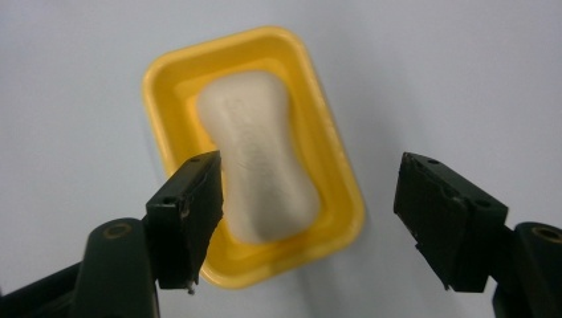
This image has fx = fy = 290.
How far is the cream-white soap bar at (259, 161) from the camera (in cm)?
14.8
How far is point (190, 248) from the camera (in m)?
0.07
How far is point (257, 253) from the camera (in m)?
0.15
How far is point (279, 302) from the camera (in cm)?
17.7
